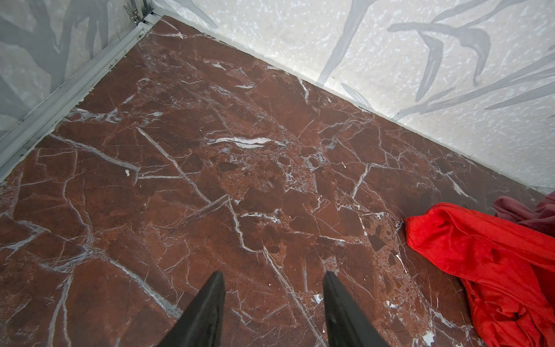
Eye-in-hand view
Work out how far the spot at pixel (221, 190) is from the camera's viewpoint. Measured from the camera, the spot at pixel (221, 190) is 26.7 cm away.
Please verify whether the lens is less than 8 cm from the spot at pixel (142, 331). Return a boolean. False
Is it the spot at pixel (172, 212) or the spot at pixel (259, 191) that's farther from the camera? From the camera's viewpoint, the farther of the spot at pixel (172, 212) and the spot at pixel (259, 191) is the spot at pixel (259, 191).
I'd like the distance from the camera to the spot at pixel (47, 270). The spot at pixel (47, 270) appears at a camera distance of 18.7 cm.
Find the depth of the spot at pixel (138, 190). Looking through the camera, the spot at pixel (138, 190) is about 23.7 cm away.
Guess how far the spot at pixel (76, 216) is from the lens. The distance from the camera to the spot at pixel (76, 216) is 20.9 cm.
